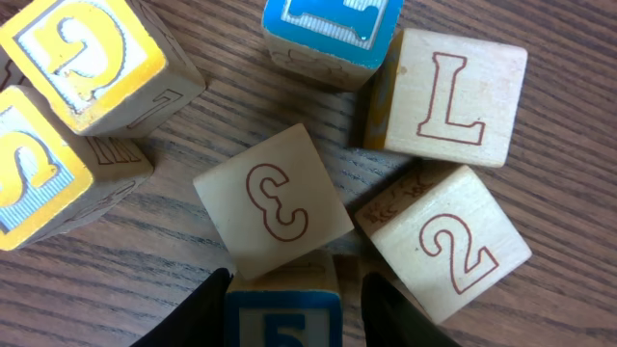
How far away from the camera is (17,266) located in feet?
0.35

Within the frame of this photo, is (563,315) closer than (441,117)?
No

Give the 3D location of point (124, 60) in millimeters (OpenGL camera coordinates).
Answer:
(-42, 26, -73)

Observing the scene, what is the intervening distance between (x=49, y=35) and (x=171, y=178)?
5.0cm

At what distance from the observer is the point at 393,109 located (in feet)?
0.24

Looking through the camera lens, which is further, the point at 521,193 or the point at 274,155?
the point at 521,193

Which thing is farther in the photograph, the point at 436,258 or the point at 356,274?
the point at 356,274

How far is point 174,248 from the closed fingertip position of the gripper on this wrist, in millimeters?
48

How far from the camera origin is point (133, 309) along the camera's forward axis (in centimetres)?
10.9

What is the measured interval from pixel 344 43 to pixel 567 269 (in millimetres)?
111

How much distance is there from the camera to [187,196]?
4.16 inches

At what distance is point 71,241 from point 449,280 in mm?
120

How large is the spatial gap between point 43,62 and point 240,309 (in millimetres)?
74

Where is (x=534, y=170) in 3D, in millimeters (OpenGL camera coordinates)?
(78, 1, -106)

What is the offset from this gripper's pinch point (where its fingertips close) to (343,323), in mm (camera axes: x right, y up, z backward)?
(14, -19, -15)

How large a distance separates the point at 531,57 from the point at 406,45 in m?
0.06

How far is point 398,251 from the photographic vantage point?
0.08 m

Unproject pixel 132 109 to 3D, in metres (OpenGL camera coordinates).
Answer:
(-0.045, 0.016, -0.080)

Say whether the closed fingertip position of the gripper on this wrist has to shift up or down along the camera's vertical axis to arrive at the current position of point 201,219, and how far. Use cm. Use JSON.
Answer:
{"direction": "up", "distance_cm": 1.9}

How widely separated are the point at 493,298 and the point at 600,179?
2.15 inches

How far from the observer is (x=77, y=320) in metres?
0.11

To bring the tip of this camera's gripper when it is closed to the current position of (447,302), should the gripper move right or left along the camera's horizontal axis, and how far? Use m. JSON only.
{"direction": "right", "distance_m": 0.035}

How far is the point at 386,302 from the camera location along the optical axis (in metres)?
0.07

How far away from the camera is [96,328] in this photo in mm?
110

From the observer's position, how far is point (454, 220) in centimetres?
7.5
